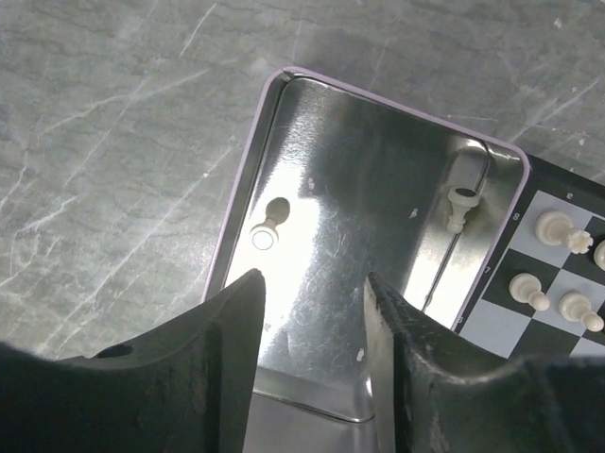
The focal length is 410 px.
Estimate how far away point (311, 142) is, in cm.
21.2
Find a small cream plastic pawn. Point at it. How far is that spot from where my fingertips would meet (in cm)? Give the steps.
Where the fingertips would meet: at (314, 276), depth ≈ 14.9 cm
Small cream plastic pawn: at (525, 283), depth ≈ 21.1 cm
Ahead = object depth − fingertip depth = 21.1 − 14.9 = 6.2 cm
Right of the fingertips ≈ 10.7 cm
Down from the fingertips ≈ 1.1 cm
Straight-line distance = √(ahead² + right² + down²) = √(6.2² + 10.7² + 1.1²) = 12.4 cm
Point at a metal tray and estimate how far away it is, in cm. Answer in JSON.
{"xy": [353, 159], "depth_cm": 21.4}
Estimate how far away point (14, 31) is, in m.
0.20
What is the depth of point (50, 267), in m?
0.24
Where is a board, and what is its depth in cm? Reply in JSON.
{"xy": [513, 330], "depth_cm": 22.6}
